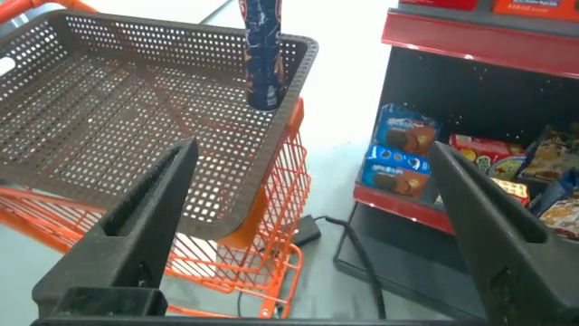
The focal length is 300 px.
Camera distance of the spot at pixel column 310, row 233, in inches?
43.6 in

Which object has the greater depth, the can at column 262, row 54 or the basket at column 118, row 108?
The basket

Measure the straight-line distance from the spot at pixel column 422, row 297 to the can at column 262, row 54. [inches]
34.7 in

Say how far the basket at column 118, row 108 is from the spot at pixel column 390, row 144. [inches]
23.1 in

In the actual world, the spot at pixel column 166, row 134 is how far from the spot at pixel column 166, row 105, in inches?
2.8 in

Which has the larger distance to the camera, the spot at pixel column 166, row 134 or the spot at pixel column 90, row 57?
The spot at pixel column 90, row 57

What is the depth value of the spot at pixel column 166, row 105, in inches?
19.2 in

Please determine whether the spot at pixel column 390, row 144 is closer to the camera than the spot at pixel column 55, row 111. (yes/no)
No

